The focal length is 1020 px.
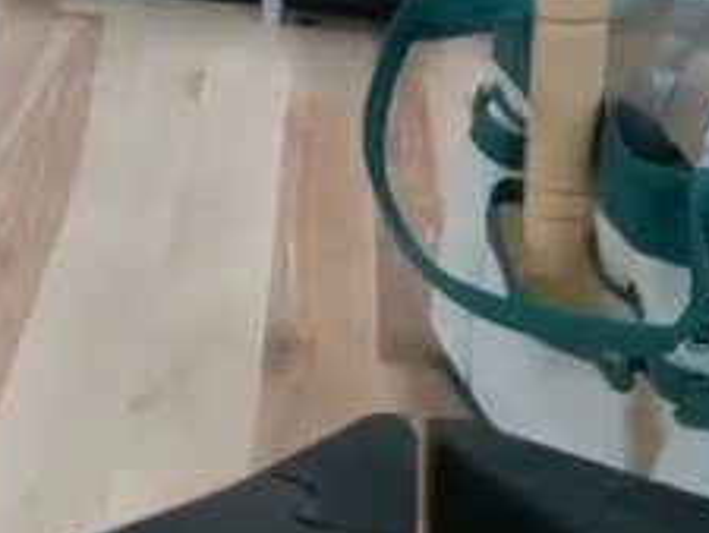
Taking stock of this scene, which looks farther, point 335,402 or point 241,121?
point 241,121

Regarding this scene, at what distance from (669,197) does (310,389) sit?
0.554 feet

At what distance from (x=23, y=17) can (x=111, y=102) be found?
9.8 cm

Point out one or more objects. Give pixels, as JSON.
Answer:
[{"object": "green loop handles", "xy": [455, 11]}]

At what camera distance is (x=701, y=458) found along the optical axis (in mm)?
251

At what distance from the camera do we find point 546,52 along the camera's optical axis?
245 mm

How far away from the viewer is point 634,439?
10.56 inches

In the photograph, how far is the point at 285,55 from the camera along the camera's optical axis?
55.4cm

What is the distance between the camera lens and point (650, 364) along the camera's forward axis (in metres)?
0.250

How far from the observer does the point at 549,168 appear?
0.255 meters

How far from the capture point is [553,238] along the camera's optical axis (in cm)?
26.0

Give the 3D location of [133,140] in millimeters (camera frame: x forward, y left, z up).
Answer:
(471, 103, 58)

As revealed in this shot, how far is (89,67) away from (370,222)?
17.8 cm

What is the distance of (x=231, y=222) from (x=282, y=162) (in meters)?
0.052

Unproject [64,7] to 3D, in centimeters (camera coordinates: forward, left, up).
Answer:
(56.5, 16.2, 14.3)

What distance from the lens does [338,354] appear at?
381mm
